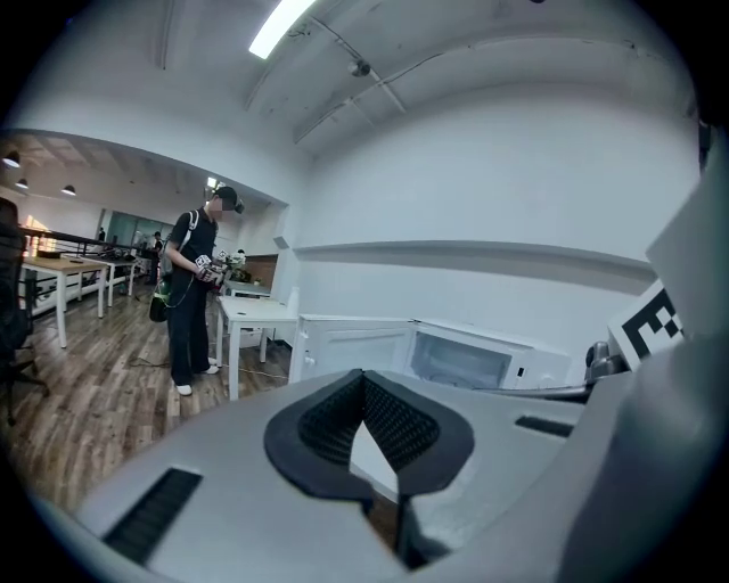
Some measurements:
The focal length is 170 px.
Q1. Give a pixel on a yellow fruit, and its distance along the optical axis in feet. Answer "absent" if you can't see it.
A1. absent

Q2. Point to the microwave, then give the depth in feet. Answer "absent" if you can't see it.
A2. (461,359), 2.1 ft

